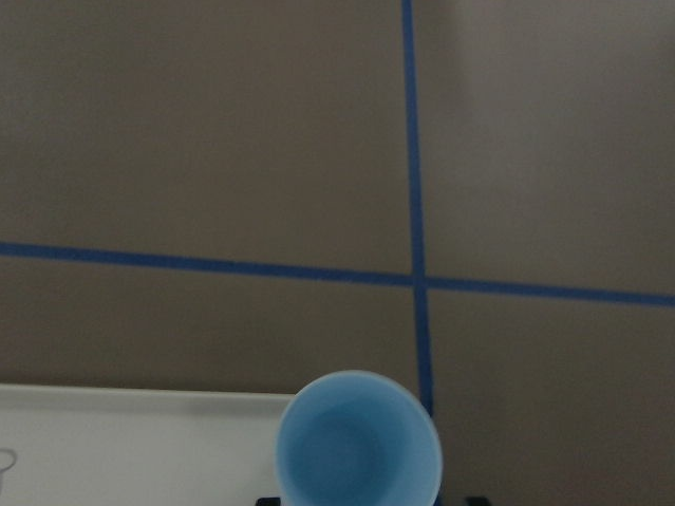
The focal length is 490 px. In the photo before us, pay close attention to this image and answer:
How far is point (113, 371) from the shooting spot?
1.032ft

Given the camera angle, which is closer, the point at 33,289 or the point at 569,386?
the point at 33,289

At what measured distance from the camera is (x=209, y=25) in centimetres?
46.5

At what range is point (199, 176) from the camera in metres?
0.39

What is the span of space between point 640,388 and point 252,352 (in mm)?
287

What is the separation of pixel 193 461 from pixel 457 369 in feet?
0.61

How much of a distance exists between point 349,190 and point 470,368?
6.59 inches

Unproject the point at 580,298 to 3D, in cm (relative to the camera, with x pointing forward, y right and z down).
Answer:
(39.2, 19.4, 3.6)

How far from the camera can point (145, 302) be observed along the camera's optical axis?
337 mm

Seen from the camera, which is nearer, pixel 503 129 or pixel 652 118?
pixel 503 129

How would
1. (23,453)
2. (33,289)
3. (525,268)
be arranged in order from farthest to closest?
(525,268)
(33,289)
(23,453)

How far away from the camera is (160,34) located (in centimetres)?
44.7

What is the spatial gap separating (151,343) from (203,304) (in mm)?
42

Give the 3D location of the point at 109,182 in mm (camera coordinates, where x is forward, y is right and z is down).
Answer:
(375, -174, -54)

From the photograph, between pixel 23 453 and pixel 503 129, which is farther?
pixel 503 129

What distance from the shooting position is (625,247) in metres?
0.42

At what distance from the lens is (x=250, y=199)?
0.39m

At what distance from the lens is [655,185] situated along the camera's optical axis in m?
0.46

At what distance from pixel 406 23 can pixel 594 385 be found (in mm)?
379

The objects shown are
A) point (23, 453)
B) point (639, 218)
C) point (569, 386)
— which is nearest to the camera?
point (23, 453)

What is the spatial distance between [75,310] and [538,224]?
0.36 metres

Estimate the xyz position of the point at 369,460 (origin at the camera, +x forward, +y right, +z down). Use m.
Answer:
(0.281, 0.018, 0.119)

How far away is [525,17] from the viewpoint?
0.54 meters
